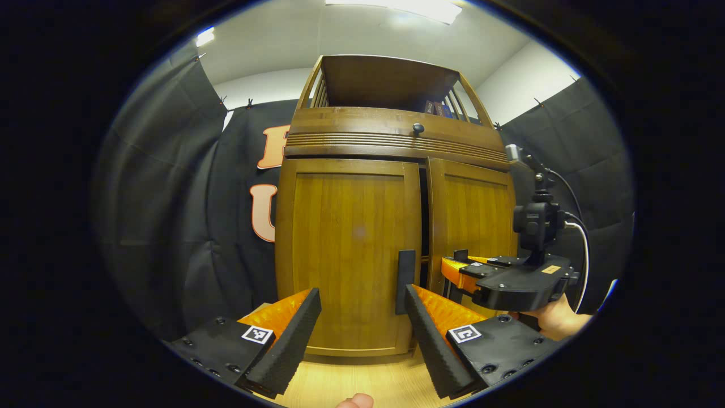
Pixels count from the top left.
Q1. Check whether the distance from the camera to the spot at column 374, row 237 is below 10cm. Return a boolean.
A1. false

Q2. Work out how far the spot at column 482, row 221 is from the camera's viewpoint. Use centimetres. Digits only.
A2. 31.7

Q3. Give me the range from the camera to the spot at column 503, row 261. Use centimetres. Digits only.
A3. 18.9

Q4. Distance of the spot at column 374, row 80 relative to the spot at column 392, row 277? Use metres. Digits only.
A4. 0.846

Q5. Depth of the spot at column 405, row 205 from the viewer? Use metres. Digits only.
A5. 0.309

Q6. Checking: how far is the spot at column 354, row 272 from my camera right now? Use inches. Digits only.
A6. 11.5

